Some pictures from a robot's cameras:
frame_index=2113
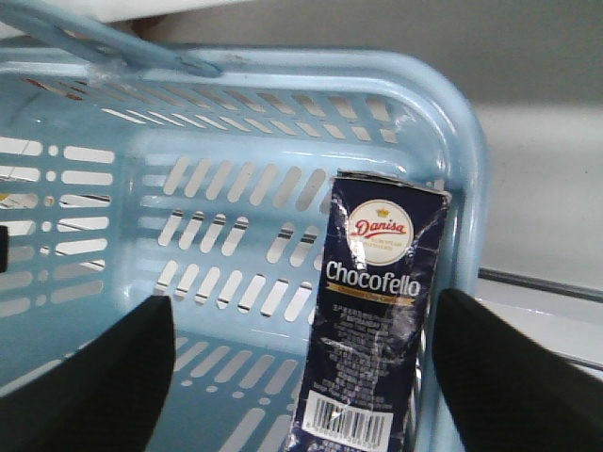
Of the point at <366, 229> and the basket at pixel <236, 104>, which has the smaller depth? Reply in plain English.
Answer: From the camera's viewpoint, the closer of the point at <366, 229> and the basket at pixel <236, 104> is the point at <366, 229>.
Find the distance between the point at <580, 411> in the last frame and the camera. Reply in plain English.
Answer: From the look of it, the point at <580, 411> in the last frame is 67 mm from the camera.
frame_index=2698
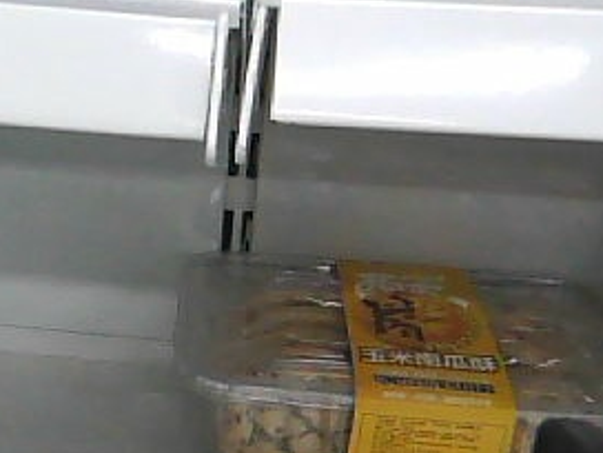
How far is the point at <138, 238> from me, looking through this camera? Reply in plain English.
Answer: In camera coordinates, the point at <138, 238> has a depth of 651 mm.
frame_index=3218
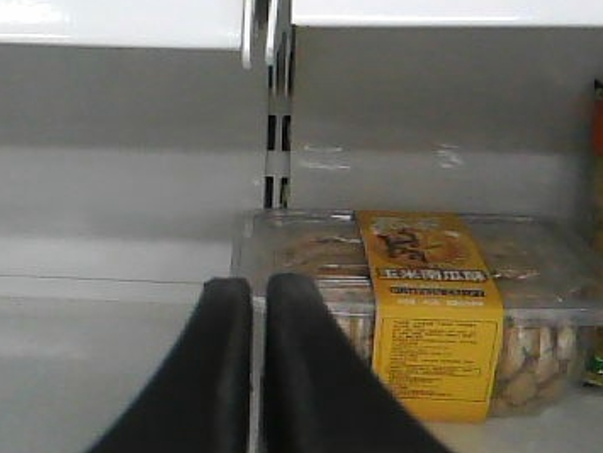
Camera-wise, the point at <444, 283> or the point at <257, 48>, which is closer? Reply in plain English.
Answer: For the point at <444, 283> versus the point at <257, 48>, closer to the camera is the point at <257, 48>.
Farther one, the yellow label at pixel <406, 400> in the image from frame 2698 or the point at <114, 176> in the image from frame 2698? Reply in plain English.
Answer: Of the pair the yellow label at pixel <406, 400> in the image from frame 2698 and the point at <114, 176> in the image from frame 2698, the one farther out is the point at <114, 176> in the image from frame 2698.
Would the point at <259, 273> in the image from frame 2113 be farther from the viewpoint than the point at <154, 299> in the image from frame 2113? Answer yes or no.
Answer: yes
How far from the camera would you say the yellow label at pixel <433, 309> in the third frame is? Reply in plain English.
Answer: The camera's distance to the yellow label at pixel <433, 309> in the third frame comes out to 493 mm.
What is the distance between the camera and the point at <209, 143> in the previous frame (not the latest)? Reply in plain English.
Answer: The camera sees the point at <209, 143> in the previous frame (not the latest) at a depth of 252 mm.
